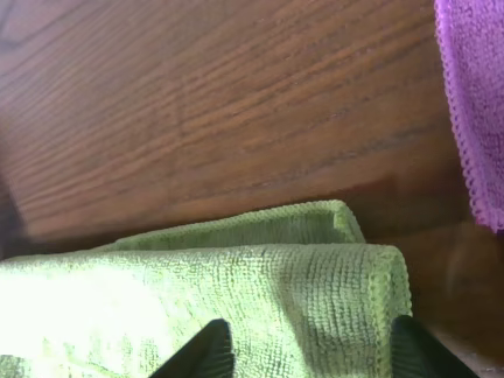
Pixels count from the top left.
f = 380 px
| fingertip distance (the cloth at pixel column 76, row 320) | 5.6 inches. |
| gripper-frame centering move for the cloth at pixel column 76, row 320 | 4.4 inches to the left and 2.1 inches down. |
